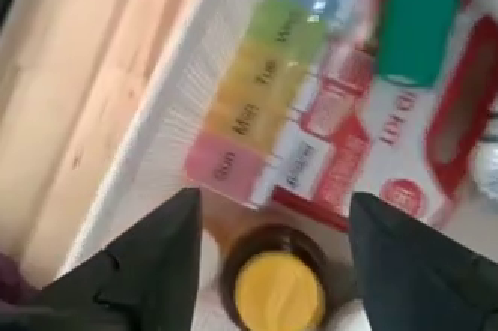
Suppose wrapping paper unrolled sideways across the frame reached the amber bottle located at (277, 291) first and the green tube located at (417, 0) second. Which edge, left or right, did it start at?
Left
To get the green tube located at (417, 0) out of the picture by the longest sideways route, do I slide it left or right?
Left
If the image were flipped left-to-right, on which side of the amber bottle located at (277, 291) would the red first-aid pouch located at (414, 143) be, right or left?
Left
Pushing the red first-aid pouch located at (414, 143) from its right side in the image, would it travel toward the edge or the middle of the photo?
The middle
